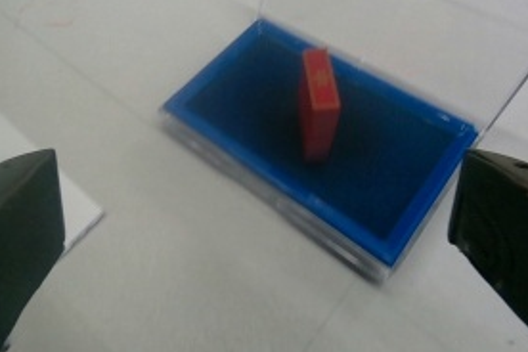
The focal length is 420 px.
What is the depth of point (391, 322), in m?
0.170
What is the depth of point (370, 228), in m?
0.176
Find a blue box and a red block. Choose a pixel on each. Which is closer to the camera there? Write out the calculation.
Blue box: at (272, 190), depth: about 19.4 cm
Red block: at (316, 104), depth: about 16.1 cm
Comparison: 16.1 < 19.4
Answer: red block
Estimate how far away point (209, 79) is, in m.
0.228
